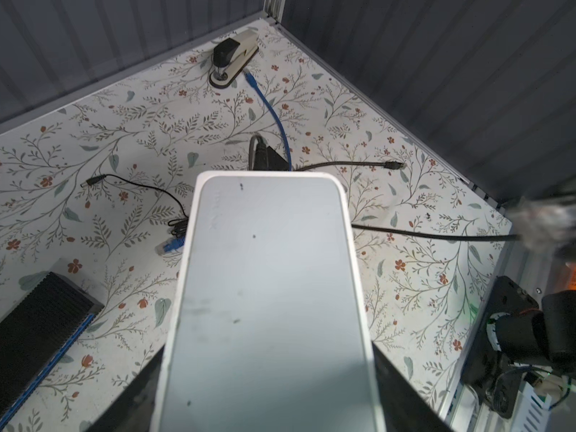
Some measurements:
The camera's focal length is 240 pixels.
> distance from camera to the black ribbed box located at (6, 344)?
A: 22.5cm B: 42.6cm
A
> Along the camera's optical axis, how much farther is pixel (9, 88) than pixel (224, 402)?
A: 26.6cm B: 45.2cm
A
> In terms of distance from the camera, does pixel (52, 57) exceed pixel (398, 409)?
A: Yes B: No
A
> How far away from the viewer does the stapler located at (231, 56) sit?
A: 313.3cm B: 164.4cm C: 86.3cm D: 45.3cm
D
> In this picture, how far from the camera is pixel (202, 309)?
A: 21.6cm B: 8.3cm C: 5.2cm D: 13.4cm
B
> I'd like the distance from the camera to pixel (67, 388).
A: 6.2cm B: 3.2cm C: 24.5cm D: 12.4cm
C
